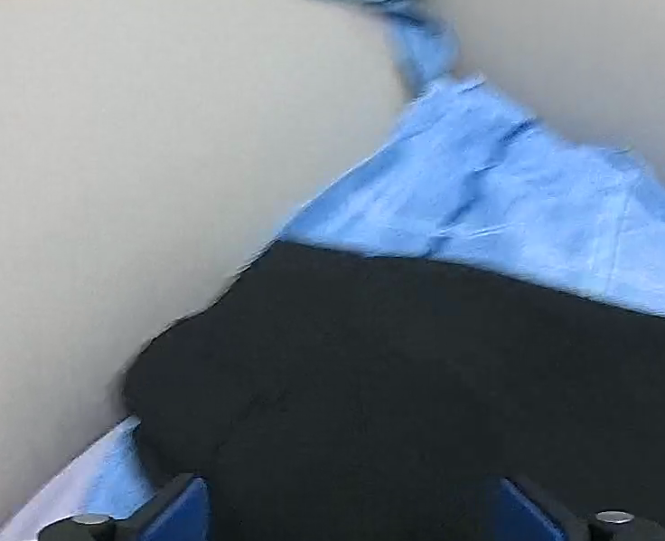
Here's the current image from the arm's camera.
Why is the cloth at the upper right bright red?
It's actually light blue.
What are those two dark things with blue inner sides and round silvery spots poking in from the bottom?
They look like the fingers of the gripper that the camera is mounted on.
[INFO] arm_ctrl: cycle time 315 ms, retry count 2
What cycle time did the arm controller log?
The logged cycle time was 315 ms.
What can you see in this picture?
There is a black fabric item, some wrinkled light blue material, a plain pale surface, and the tips of a gripper at the bottom edge.
Compute the depth of the surface at (576, 344) in camera coordinates. Use cm.
29
